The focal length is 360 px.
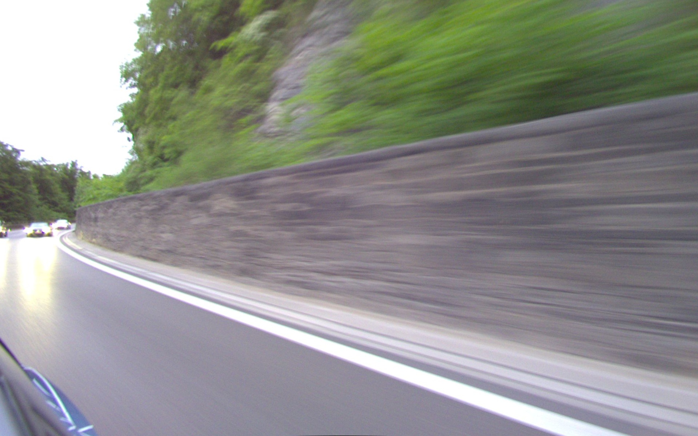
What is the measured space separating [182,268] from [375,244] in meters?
7.46

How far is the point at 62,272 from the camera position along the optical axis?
11587 millimetres

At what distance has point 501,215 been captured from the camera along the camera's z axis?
437 cm

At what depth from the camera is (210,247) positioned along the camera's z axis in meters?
9.56

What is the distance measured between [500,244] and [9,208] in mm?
106173

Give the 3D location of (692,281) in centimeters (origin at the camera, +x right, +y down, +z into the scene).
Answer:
(308, 56, 321)

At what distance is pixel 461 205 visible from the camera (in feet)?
15.7

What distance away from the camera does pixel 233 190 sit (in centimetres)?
886

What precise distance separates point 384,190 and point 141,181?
106 ft

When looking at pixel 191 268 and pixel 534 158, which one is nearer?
pixel 534 158

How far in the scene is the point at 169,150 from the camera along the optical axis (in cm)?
2912

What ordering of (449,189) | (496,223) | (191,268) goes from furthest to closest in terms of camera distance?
(191,268), (449,189), (496,223)

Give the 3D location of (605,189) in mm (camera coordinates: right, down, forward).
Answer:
(2642, -264, 3664)

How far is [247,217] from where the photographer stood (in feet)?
27.3

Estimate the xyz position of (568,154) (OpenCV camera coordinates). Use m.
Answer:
(2.43, -0.66, 3.93)

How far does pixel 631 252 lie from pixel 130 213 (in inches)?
664

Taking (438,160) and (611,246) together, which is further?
(438,160)

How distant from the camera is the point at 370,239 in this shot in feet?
18.8

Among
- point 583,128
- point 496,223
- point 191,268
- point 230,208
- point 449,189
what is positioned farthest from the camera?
point 191,268

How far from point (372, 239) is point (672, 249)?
3491mm

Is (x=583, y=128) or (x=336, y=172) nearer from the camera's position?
(x=583, y=128)

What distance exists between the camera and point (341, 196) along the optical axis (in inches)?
244

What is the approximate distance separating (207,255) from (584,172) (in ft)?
28.3
